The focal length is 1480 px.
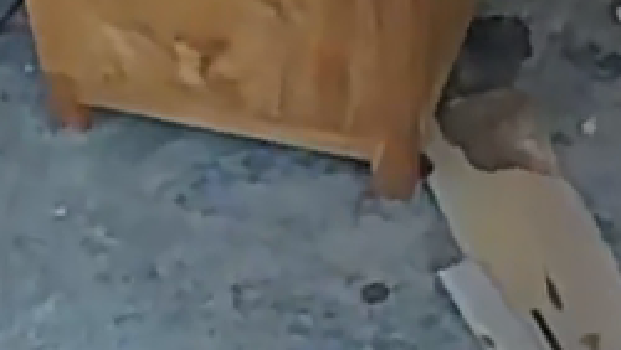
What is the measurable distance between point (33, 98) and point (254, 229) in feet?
1.266

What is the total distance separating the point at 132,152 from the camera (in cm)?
191.8

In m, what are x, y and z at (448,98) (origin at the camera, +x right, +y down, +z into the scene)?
(0.176, -0.099, 1.914)

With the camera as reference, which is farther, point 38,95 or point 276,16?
point 38,95

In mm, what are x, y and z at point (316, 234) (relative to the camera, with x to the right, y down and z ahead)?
(7, 72, 1797)

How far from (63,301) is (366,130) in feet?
1.366

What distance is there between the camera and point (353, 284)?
1747mm

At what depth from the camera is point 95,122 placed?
6.374 ft

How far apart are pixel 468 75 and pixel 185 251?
1.501ft

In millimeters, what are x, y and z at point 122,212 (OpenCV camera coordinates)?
(-235, 47, 1840)

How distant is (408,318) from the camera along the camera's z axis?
5.588ft

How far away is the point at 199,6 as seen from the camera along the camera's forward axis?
1.714 metres

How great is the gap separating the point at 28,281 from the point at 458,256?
0.519 metres

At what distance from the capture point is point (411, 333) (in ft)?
5.535

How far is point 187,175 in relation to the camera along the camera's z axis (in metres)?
1.883

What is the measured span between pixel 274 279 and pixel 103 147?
0.327 m

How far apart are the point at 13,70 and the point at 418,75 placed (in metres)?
0.601

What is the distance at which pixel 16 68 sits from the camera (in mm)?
2033

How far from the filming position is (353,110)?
68.89 inches
